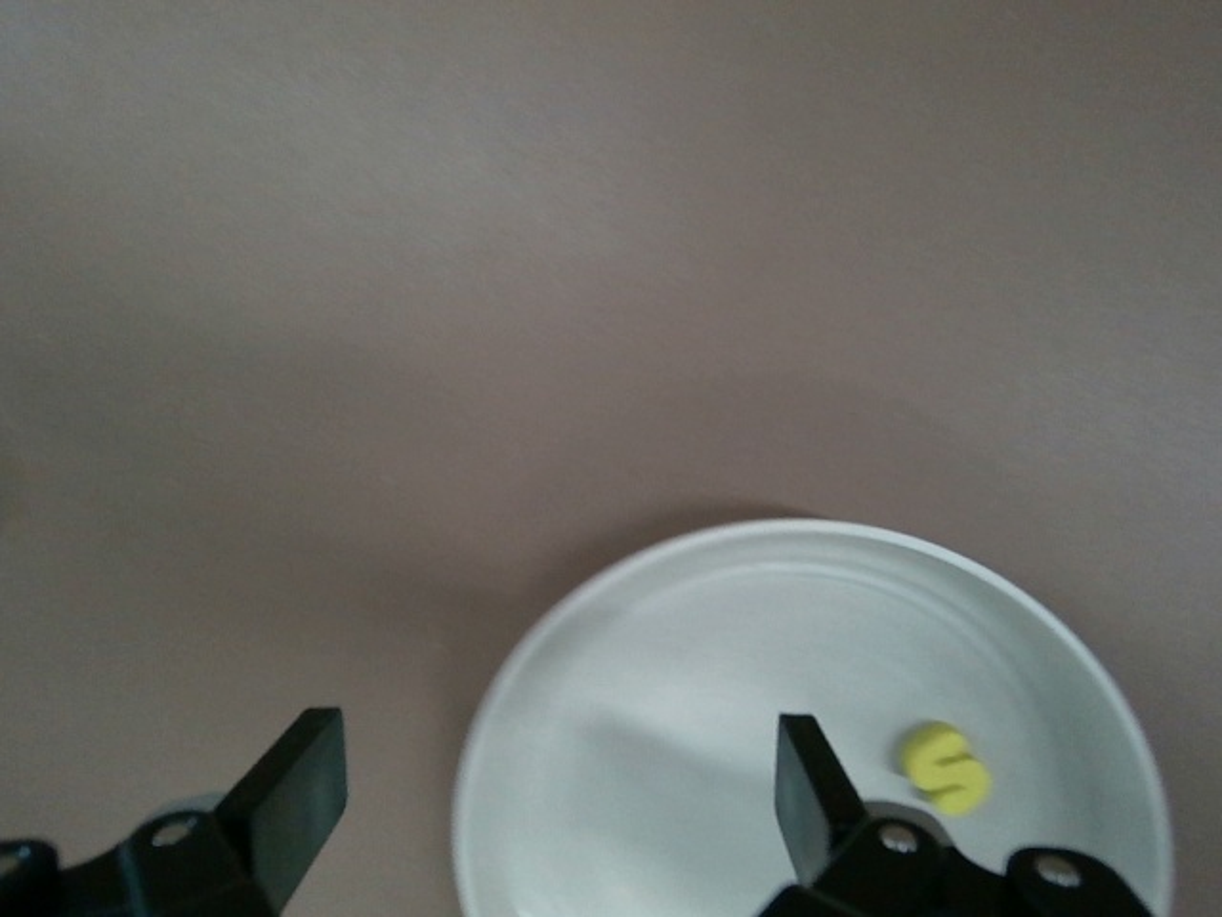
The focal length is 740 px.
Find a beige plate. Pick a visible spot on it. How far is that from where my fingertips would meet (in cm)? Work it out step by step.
Where the fingertips would meet: pixel (567, 730), depth ≈ 16.4 cm
Beige plate: pixel (724, 640), depth ≈ 22.6 cm
Ahead = object depth - fingertip depth = 22.6 - 16.4 = 6.2 cm
Right of the fingertips ≈ 4.4 cm
Down from the fingertips ≈ -0.5 cm
Total distance = √(ahead² + right² + down²) = √(6.2² + 4.4² + (-0.5)²) = 7.6 cm
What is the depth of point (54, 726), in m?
0.258
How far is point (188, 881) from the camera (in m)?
0.096
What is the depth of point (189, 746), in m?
0.254
